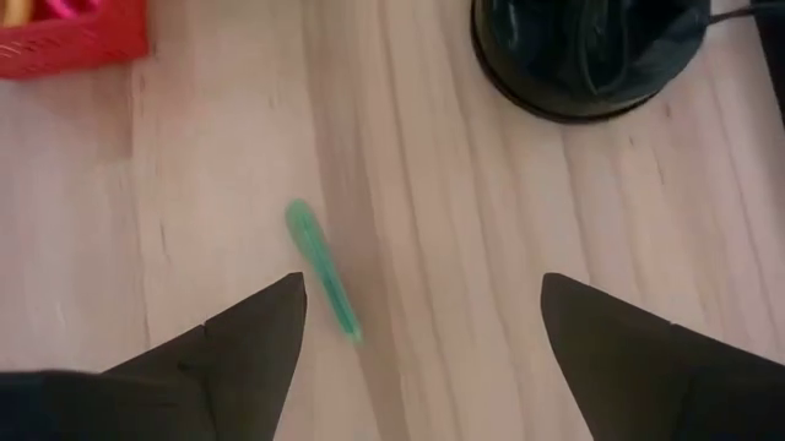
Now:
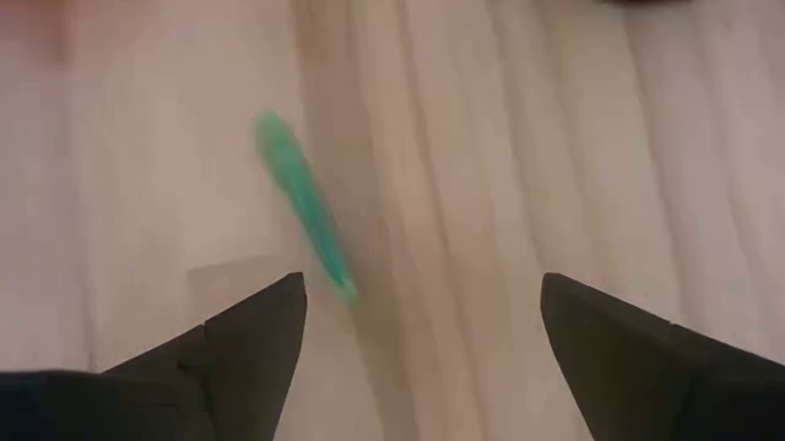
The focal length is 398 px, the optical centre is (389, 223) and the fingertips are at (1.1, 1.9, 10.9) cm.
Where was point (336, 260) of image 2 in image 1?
[347, 311]
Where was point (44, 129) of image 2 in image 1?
[114, 206]
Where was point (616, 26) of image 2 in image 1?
[555, 138]
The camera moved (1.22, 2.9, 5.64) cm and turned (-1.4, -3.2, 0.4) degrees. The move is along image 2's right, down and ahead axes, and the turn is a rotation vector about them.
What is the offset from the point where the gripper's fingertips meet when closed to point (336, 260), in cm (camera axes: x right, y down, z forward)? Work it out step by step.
In image 1: (347, 311)
Lens distortion: small
With the camera's turn undone = (347, 311) rotated by (1.4, 3.2, -0.4) degrees = (370, 301)
Disparity in y = 301 - 260 = 41 px
Pixels from centre = 301 - 223 = 78 px
Depth = (focal length * move down - pixels from centre * move ahead) / disparity = (398 * 2.9 - 78 * 5.64) / 41 = (1154.2 - 439.92) / 41 = 714.28 / 41 = 17.4 cm
Right of the camera = (x - centre x) * depth / focal length = (336 - 389) * 17.4 / 398 = -2.3 cm
Down from the camera = (y - centre y) * depth / focal length = (260 - 223) * 17.4 / 398 = 1.6 cm
From the fingertips = (right, down, depth) - fingertips = (-2.3, 1.6, 17.4) - (1.1, 1.9, 10.9) = (-3.4, -0.3, 6.5) cm
Between the fingers? no
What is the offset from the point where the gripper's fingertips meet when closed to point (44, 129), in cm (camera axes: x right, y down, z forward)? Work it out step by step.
In image 1: (114, 206)
Lens distortion: small
With the camera's turn undone = (114, 206) rotated by (1.4, 3.2, -0.4) degrees = (145, 199)
Disparity in x = 145 - 44 = 101 px
Pixels from centre = 145 - 389 = -244 px
Depth = (focal length * move right - pixels from centre * move ahead) / disparity = (398 * 1.22 - (-244) * 5.64) / 101 = (485.56 - (-1376.16)) / 101 = 1861.72 / 101 = 18.4 cm
Right of the camera: about -16.1 cm
Down from the camera: about -4.4 cm
From the fingertips = (right, down, depth) - fingertips = (-16.1, -4.4, 18.4) - (1.1, 1.9, 10.9) = (-17.2, -6.3, 7.5) cm
Between the fingers? no
